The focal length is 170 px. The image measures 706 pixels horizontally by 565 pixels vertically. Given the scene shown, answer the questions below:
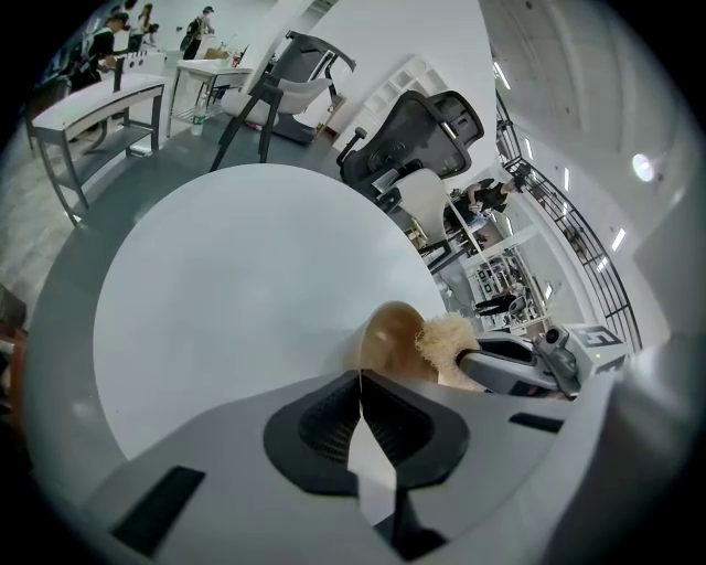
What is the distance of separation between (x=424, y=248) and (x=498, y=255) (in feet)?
13.648

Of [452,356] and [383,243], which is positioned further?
[383,243]

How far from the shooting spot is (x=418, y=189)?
2.678ft

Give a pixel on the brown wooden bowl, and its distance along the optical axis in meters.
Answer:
(389, 336), 0.161 meters

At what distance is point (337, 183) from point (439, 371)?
12.58 inches

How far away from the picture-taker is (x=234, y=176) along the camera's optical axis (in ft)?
0.491

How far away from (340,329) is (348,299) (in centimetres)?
3.8

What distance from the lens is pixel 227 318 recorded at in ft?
0.370

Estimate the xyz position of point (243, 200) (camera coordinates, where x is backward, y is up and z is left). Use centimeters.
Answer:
(-15.0, 9.4, 12.2)

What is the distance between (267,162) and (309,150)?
0.739 meters

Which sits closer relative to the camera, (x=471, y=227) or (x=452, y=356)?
(x=452, y=356)

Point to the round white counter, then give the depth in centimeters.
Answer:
(242, 286), 12.8 centimeters

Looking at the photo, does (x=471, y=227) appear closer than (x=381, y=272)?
No

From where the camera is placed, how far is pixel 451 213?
1601mm

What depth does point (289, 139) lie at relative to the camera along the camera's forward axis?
1.416m

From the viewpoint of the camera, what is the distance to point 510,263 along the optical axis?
3321 mm

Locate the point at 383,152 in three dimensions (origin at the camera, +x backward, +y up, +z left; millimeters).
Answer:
(-797, 760, -159)

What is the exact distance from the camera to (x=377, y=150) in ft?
2.606

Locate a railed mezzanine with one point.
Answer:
[573, 237]

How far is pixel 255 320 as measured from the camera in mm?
127
